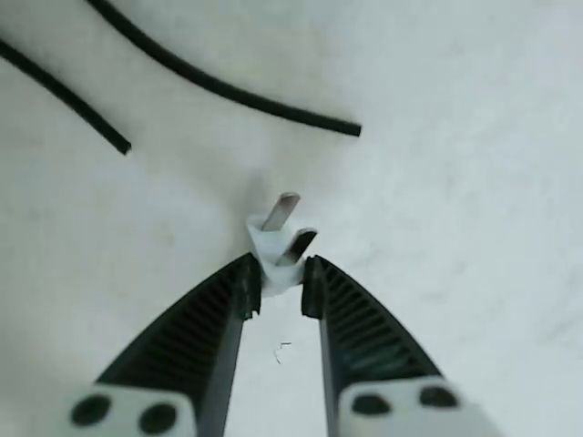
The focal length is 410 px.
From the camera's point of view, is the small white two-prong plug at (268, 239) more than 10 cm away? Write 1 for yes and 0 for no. 1
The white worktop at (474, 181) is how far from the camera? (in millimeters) ~124 mm.
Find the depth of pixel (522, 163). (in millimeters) ~120 mm.
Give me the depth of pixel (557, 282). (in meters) ~0.140 m.
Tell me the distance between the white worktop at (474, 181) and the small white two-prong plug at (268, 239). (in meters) ~0.065 m.
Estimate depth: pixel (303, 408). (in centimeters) ~18.4 cm.
